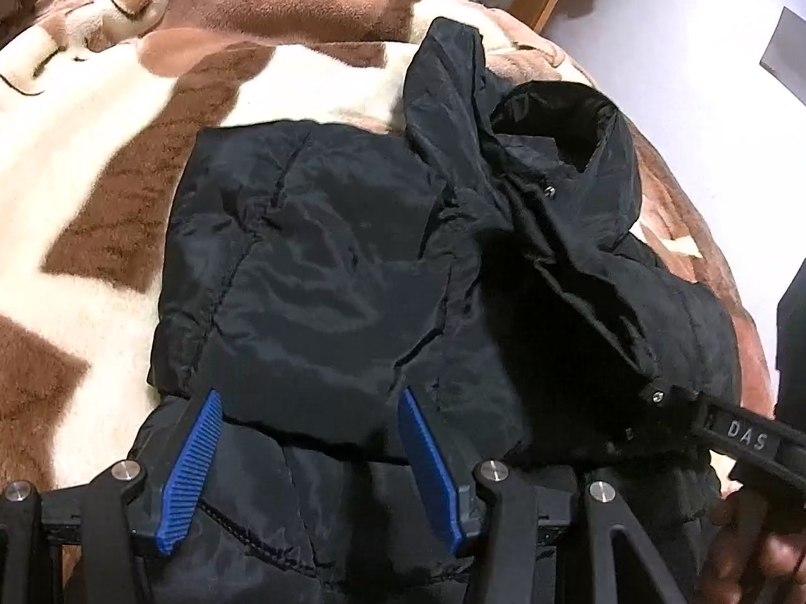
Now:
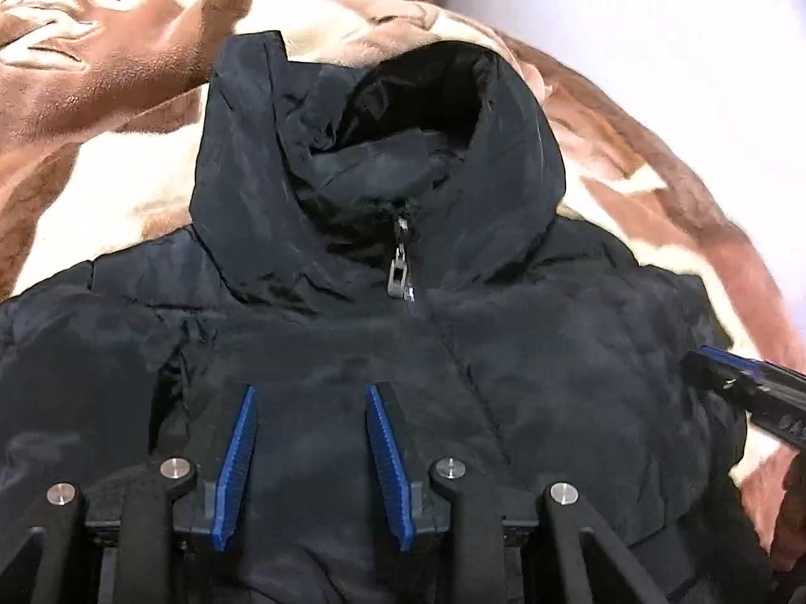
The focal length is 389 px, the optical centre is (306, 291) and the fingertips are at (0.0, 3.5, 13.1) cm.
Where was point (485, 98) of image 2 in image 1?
[604, 134]
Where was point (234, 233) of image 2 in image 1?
[450, 151]
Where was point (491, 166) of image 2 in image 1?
[597, 178]
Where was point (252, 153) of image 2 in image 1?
[460, 104]
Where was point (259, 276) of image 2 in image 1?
[463, 184]
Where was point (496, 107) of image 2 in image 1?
[609, 142]
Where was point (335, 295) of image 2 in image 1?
[505, 217]
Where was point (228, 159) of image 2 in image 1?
[443, 101]
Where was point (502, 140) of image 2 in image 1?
[608, 164]
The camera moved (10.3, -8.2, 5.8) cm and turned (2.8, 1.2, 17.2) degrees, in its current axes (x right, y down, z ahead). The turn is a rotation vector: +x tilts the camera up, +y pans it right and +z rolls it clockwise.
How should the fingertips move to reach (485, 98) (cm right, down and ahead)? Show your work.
Same point in image 1: (604, 134)
Lens distortion: too large to triangulate
Depth by eye ≈ 23.7 cm
Right of the camera ≈ 13.1 cm
Down from the camera ≈ -14.1 cm
From the fingertips = (right, down, depth) - fingertips = (13.1, -14.1, 23.7) - (0.0, 3.5, 13.1) = (13.1, -17.6, 10.6) cm
Between the fingers? no
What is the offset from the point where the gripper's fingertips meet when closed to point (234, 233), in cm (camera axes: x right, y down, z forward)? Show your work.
Same point in image 1: (450, 151)
Lens distortion: too large to triangulate
Depth by eye ≈ 20.6 cm
Right of the camera = (x - centre x) × depth / focal length = (234 - 306) × 20.6 / 389 = -3.8 cm
Down from the camera = (y - centre y) × depth / focal length = (233 - 291) × 20.6 / 389 = -3.1 cm
From the fingertips = (right, down, depth) - fingertips = (-3.8, -3.1, 20.6) - (0.0, 3.5, 13.1) = (-3.8, -6.6, 7.5) cm
Between the fingers? no
